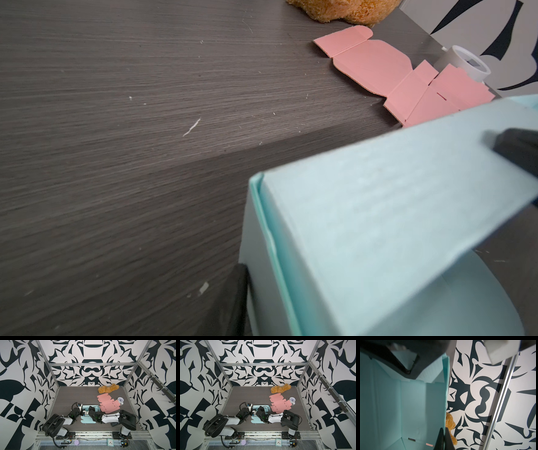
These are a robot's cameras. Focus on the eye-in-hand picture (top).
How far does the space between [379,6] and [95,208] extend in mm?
482

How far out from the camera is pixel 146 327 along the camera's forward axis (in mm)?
112

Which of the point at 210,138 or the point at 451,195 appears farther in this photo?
the point at 210,138

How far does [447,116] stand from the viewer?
87 mm

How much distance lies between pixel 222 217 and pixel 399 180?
0.11 metres

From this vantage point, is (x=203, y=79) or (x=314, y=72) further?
(x=314, y=72)

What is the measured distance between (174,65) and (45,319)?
19.6 cm

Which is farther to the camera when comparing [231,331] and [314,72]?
[314,72]

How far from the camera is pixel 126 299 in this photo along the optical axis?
11.5 cm

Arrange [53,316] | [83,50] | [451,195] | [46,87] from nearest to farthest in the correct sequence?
[451,195], [53,316], [46,87], [83,50]

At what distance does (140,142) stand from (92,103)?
0.05 metres

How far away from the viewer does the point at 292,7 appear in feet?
1.20

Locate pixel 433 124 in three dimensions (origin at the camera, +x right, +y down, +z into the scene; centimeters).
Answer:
(6.9, -1.7, 8.3)

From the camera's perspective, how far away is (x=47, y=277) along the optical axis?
110mm

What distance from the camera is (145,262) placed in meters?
0.12

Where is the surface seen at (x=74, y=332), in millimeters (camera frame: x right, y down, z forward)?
(-93, 74, 104)

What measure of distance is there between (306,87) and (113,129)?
202 mm

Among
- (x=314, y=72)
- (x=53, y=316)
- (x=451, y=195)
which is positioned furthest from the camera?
(x=314, y=72)

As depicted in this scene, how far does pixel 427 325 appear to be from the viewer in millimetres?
148

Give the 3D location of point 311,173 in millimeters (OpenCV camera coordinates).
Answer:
(15, 2, 71)

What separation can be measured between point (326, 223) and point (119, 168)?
0.15 meters

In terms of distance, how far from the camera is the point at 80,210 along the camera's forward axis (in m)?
0.13

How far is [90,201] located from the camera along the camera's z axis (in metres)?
0.13
